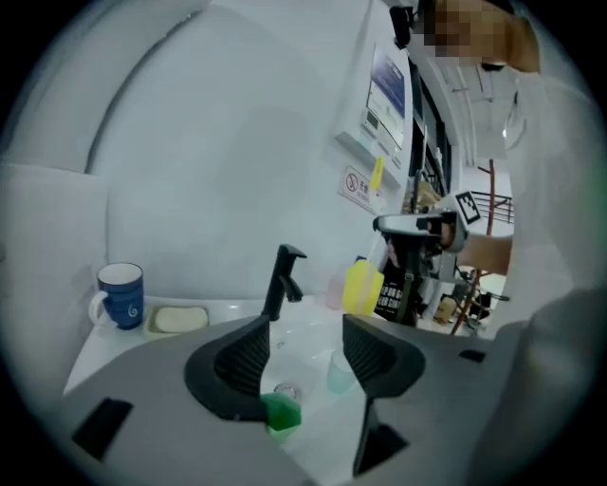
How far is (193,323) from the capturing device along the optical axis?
8.43 inches

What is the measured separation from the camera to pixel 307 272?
0.46m

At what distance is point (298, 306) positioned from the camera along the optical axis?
0.38 m

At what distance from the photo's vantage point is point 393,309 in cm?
54.2

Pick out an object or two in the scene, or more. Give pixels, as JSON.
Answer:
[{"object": "green block", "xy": [282, 414]}]

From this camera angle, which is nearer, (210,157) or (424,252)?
(424,252)

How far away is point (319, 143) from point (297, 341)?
0.55m

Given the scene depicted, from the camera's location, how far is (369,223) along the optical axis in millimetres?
584

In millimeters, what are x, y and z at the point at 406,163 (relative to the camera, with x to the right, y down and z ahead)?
(535, -423, 605)

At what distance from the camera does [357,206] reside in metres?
0.52

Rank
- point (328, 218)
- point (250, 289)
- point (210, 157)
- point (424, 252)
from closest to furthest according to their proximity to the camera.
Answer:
1. point (424, 252)
2. point (210, 157)
3. point (250, 289)
4. point (328, 218)

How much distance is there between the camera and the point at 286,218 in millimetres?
385

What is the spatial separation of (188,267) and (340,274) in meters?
0.49

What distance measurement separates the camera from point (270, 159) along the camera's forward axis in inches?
12.69

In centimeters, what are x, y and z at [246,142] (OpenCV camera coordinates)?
(-13.9, -23.7, 28.0)

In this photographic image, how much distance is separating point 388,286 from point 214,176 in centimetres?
73.5

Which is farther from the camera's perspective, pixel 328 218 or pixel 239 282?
pixel 328 218

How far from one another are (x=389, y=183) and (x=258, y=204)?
2.008ft
